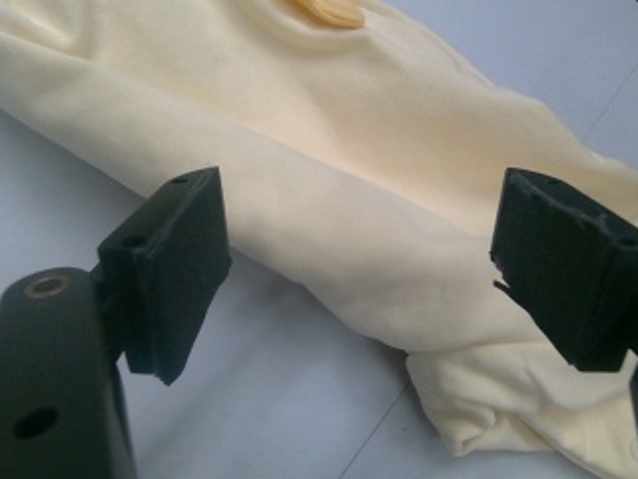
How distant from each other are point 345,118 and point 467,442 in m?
0.14

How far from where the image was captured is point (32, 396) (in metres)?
0.05

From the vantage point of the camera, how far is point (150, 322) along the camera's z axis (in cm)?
7.7

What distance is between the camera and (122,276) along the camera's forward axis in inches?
2.96

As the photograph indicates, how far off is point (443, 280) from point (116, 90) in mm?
126

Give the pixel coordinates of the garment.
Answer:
(357, 168)

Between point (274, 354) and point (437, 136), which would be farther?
point (437, 136)

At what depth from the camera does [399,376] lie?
0.541 ft

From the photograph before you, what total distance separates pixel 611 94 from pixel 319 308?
283mm

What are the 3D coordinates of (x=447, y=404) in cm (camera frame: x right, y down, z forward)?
(4.6, 5.9, 15.2)

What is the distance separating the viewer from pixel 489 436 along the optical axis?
155mm

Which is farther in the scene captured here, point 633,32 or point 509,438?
point 633,32

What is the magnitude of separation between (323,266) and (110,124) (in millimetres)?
85

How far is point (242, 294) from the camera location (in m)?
0.16

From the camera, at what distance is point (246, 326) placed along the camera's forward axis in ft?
0.52

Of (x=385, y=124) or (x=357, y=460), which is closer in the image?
(x=357, y=460)

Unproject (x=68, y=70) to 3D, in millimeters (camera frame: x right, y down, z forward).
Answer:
(-81, -55, 142)

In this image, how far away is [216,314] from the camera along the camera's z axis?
15.6 cm
